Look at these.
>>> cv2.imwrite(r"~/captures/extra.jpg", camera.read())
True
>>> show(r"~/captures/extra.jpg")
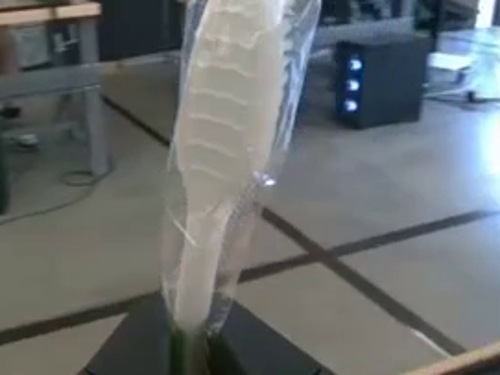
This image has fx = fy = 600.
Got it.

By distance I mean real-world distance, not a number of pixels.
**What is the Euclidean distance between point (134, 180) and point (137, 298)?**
about 1.12 m

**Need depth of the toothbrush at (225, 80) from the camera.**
about 0.08 m

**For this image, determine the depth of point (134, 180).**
about 3.09 m

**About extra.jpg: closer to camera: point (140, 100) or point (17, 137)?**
point (17, 137)

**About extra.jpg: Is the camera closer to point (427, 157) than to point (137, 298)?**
no

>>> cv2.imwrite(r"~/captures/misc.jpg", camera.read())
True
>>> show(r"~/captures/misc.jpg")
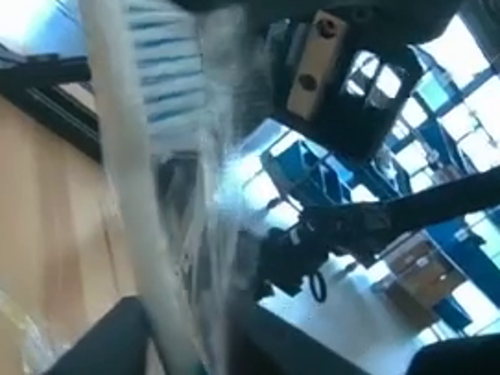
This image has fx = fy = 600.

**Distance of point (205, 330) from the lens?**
about 0.09 m

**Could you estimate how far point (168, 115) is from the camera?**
about 0.09 m

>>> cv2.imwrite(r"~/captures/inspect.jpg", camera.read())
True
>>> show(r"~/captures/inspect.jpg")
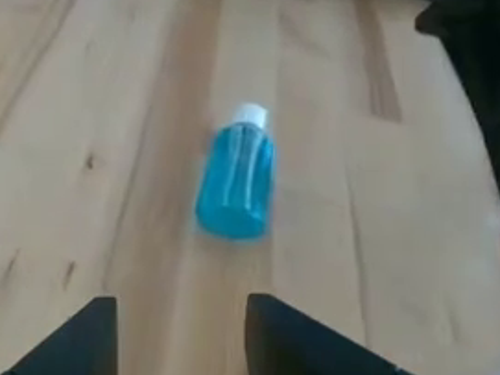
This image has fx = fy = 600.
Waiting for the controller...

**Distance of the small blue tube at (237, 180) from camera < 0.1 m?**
no

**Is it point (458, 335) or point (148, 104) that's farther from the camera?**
point (148, 104)

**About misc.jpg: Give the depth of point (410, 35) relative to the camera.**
about 0.16 m

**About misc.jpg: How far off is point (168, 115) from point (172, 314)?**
about 0.03 m

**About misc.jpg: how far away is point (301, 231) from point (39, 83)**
about 0.41 m

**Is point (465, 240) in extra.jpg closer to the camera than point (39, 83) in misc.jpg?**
no

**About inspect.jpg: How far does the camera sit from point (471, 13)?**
about 0.20 m

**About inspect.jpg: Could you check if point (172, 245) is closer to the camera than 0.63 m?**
yes

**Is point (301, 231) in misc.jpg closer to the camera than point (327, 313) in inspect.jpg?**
no

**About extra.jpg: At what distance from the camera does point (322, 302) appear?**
about 2.11 m

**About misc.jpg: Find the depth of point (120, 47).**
about 0.08 m

